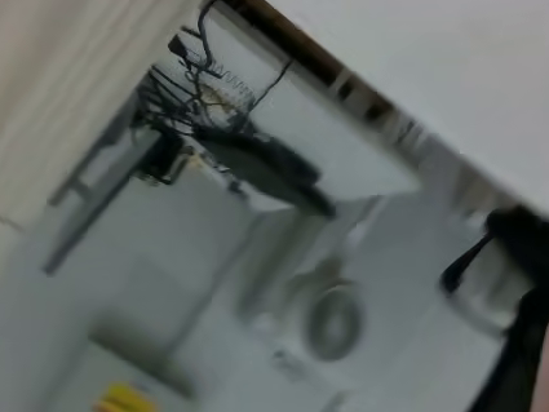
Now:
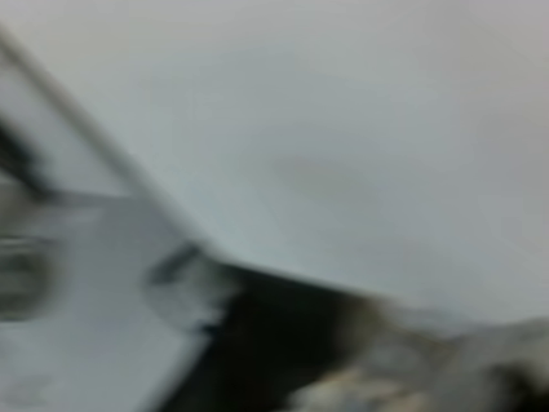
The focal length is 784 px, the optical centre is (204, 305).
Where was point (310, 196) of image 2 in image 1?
out of view
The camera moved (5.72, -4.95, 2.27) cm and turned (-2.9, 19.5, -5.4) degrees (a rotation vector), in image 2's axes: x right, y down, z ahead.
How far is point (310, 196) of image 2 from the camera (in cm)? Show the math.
Match in image 1: out of view, so can't triangulate
Estimated depth ≈ 59.1 cm
